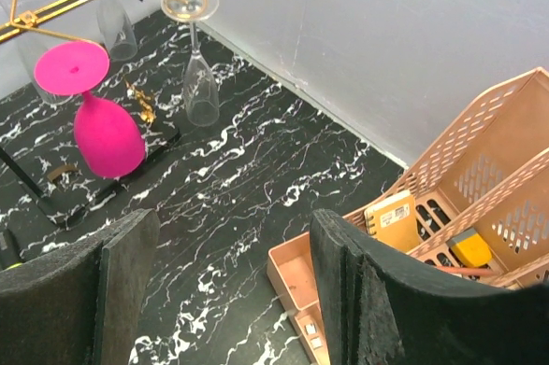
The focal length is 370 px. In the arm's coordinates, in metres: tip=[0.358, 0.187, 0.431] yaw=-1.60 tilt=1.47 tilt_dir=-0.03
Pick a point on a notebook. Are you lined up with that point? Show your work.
Notebook: at (392, 224)
Going straight down, the gripper lands at: (245, 358)
Gap right in the picture ≈ 0.211 m
Gap up in the picture ≈ 0.159 m
Picture right, in the arm's axes = (cos(yaw), sin(yaw)) = (cos(-1.60), sin(-1.60)) = (-0.029, -1.000)
Picture up, in the arm's axes = (-sin(yaw), cos(yaw)) = (1.000, -0.029)
Move = gap right · picture right + gap up · picture up = 0.211 · (-0.029, -1.000) + 0.159 · (1.000, -0.029) = (0.153, -0.216) m
Target = tip + move = (0.358, 0.187) + (0.153, -0.216) = (0.511, -0.029) m
Length of the move = √(0.153² + (-0.216)²) = 0.265 m
Lined up (within 0.02 m)? 0.265 ≥ 0.02, so no
